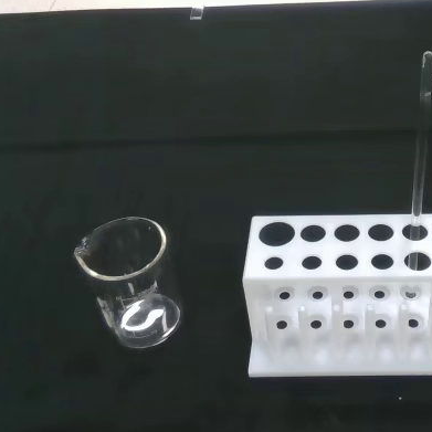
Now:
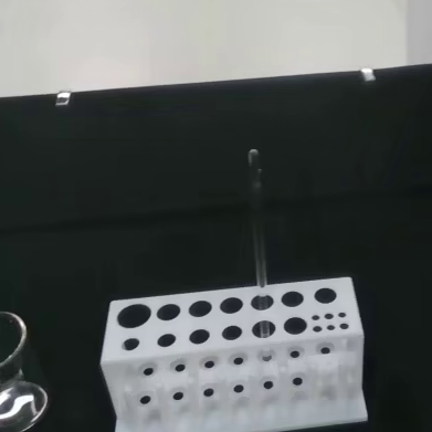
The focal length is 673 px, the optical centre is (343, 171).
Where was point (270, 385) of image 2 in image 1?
[414, 323]
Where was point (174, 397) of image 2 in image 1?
[311, 325]
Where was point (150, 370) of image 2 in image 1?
[287, 294]
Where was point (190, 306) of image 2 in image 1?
[336, 229]
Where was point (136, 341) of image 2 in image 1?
[279, 261]
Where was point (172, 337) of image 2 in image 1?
[318, 260]
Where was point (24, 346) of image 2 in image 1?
[163, 256]
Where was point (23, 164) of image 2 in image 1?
[158, 75]
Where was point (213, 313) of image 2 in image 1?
[361, 239]
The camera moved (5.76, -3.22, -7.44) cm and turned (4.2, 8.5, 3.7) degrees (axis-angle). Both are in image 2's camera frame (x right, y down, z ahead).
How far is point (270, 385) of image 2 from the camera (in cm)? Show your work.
In image 1: (414, 323)
Lens distortion: small
Without the rotation = (414, 323) rotated by (-4.2, -8.5, -3.7) degrees = (326, 373)
Disparity in x = 326 - 270 = 56 px
Pixels from centre = 326 - 343 = -17 px
Depth = (focal length · move right - pixels from centre · move ahead) / disparity = (673 · 5.76 - (-17) · (-7.44)) / 56 = (3876.48 - 126.48) / 56 = 3750 / 56 = 67.0 cm
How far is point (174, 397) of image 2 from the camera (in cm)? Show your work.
In image 1: (311, 325)
Lens distortion: small
Without the rotation = (311, 325) rotated by (-4.2, -8.5, -3.7) degrees = (220, 386)
Disparity in x = 220 - 174 = 46 px
Pixels from centre = 220 - 343 = -123 px
Depth = (focal length · move right - pixels from centre · move ahead) / disparity = (673 · 5.76 - (-123) · (-7.44)) / 46 = (3876.48 - 915.12) / 46 = 2961.36 / 46 = 64.4 cm
